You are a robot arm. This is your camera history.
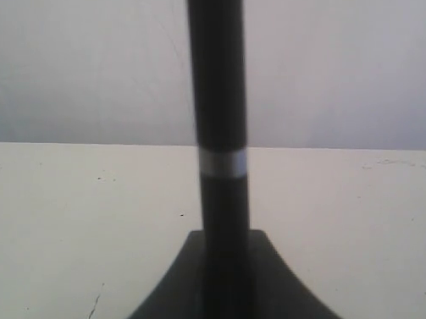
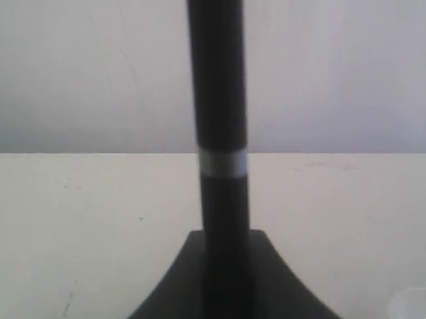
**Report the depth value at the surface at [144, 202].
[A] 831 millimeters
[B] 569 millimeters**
[B]

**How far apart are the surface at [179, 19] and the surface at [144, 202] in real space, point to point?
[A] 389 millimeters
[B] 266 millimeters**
[B]

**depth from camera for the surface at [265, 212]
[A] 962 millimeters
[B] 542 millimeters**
[B]

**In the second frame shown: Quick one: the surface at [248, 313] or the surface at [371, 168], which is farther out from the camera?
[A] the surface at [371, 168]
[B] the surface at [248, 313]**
[A]

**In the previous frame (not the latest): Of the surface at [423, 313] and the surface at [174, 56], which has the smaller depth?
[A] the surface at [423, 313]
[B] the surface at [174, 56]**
[A]

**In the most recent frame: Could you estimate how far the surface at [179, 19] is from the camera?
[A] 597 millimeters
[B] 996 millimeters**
[A]

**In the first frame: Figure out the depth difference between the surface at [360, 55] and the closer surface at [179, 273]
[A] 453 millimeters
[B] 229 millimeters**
[A]

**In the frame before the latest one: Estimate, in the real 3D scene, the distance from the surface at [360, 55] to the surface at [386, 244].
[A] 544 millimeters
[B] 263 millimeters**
[B]

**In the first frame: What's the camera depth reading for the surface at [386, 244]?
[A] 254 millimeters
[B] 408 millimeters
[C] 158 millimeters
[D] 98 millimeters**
[B]

